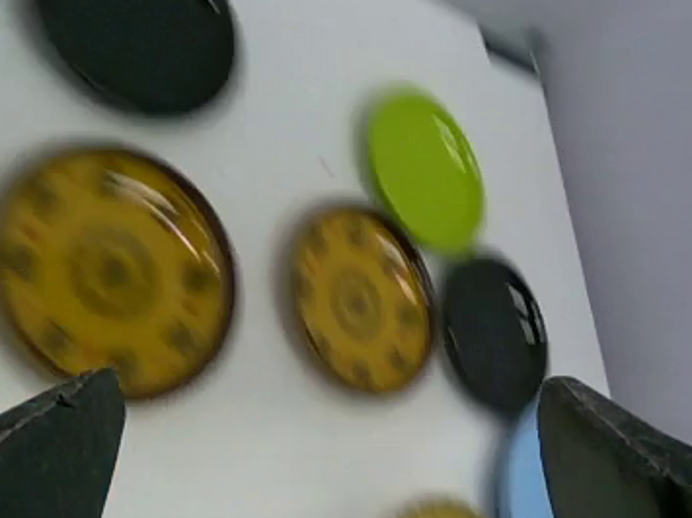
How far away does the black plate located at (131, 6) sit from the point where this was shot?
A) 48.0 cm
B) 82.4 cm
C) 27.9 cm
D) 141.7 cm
A) 48.0 cm

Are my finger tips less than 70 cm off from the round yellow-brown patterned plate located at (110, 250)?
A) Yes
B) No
A) Yes

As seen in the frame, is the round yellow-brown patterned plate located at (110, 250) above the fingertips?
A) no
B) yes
B) yes

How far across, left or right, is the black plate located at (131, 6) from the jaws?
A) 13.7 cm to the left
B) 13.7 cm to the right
A) 13.7 cm to the left

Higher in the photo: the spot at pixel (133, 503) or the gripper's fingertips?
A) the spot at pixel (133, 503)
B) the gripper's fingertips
B) the gripper's fingertips

